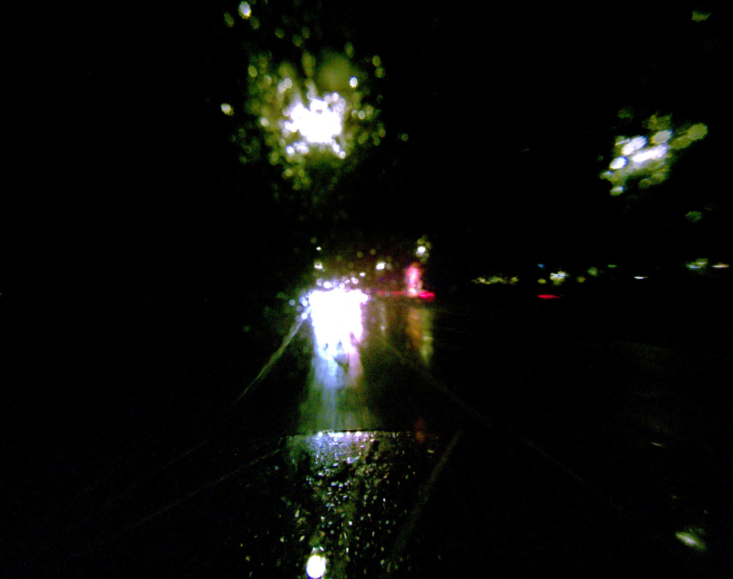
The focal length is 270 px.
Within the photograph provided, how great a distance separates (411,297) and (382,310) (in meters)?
9.55

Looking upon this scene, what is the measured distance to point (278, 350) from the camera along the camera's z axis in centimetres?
768

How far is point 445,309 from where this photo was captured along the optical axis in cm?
1846

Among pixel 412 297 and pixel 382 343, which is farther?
pixel 412 297

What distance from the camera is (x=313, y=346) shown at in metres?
8.81

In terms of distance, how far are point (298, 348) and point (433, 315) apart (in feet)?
33.5

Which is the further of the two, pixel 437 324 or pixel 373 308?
pixel 373 308

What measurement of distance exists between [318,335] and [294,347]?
2096mm

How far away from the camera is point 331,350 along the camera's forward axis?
315 inches

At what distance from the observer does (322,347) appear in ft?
28.0

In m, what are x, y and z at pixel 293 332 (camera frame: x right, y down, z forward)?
(-2.99, 1.73, 11.06)

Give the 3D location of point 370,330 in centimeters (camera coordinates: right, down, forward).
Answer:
(16, 176, 1159)

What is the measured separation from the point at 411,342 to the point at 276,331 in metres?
5.95

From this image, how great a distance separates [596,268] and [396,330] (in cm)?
2220

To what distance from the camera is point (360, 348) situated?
310 inches

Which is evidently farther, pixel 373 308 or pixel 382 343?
pixel 373 308

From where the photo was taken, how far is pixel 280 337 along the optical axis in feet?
31.8

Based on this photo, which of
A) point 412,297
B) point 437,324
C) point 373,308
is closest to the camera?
point 437,324

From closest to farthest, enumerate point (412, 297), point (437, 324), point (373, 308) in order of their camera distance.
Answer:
point (437, 324)
point (373, 308)
point (412, 297)

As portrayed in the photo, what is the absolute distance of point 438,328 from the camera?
11300 mm

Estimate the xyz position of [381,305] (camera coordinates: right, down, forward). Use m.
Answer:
(1.68, 1.72, 29.37)

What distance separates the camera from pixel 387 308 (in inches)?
951

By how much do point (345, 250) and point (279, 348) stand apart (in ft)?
98.1
